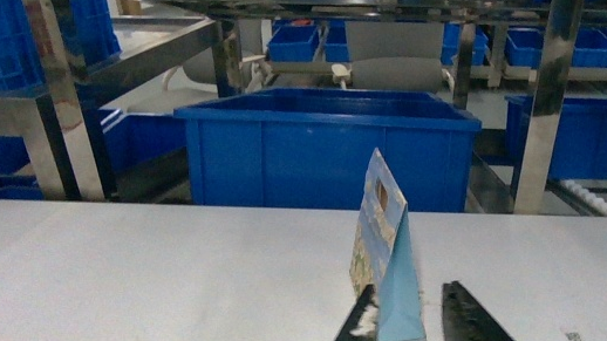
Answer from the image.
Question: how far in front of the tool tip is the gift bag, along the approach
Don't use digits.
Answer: Two hundred sixty-eight millimetres

